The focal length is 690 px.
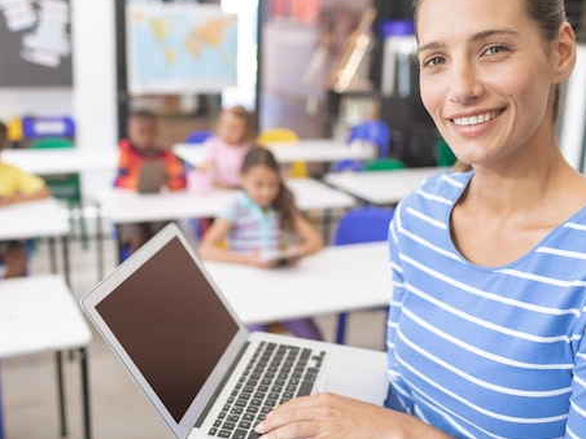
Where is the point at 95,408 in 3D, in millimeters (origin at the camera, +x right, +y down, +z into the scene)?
(-850, 814, 2921)

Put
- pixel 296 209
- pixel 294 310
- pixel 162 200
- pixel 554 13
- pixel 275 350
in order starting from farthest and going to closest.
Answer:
pixel 162 200 → pixel 296 209 → pixel 294 310 → pixel 275 350 → pixel 554 13

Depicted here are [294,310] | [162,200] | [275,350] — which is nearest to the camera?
[275,350]

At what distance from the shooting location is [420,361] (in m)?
1.03

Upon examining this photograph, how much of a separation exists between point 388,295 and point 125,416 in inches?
51.4

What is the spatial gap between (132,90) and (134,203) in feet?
7.13

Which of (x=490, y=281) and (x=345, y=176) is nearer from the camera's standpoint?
(x=490, y=281)

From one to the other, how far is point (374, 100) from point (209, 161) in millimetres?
2430

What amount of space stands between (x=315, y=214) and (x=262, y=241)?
2879mm

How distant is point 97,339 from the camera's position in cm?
363

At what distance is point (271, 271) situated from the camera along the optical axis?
2.46 metres

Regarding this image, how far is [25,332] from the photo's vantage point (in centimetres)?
193

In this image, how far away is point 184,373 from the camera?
3.46ft

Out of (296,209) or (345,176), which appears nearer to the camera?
(296,209)

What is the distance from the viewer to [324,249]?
9.05 ft

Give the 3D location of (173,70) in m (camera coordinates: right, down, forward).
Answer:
(-0.97, -1.21, 5.58)

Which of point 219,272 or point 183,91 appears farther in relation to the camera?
point 183,91

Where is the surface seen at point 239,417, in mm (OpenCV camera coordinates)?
(-82, 300, 1038)

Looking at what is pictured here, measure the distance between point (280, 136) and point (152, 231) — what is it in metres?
1.78

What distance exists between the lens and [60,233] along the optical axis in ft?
9.95

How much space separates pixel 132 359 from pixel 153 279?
19cm

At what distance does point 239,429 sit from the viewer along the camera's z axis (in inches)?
39.6

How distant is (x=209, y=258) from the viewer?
253cm
